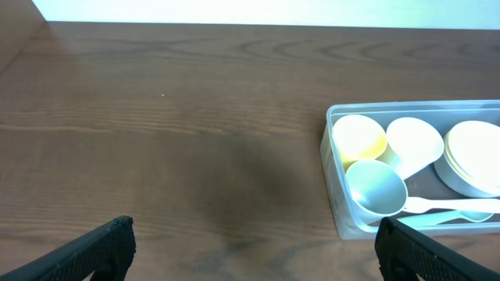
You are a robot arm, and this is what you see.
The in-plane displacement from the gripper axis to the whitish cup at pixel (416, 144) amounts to 229 millimetres right and 88 millimetres down.
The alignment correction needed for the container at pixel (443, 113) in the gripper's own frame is 303 millimetres right and 64 millimetres down.
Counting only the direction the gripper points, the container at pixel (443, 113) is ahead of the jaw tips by 307 millimetres.
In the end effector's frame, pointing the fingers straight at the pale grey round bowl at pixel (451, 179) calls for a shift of 305 millimetres right and 149 millimetres down.
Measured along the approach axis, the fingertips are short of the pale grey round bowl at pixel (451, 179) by 249 millimetres.
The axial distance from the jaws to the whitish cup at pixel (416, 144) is 243 millimetres.
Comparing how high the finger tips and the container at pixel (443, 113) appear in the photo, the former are lower.
